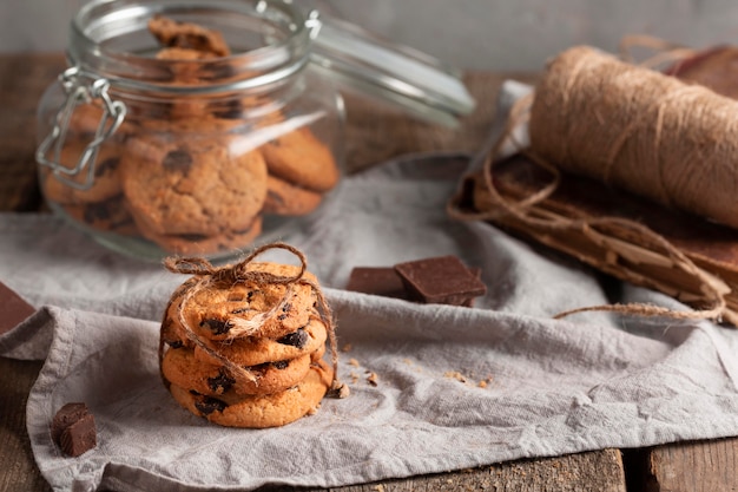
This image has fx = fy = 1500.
- the twine bow on cookies at (261,317) depth from viewpoint (millimetres): 541
- the chocolate chip cookie at (261,404) length (millimetres): 56
- depth to the metal clasp on jar at (63,118) (millimetres): 671
- the chocolate chip cookie at (261,404) distance from viewpoint (millimetres): 561
- the twine bow on cookies at (261,317) width across (millimetres): 66
- the metal clasp on jar at (63,118) long side (millimetres): 49
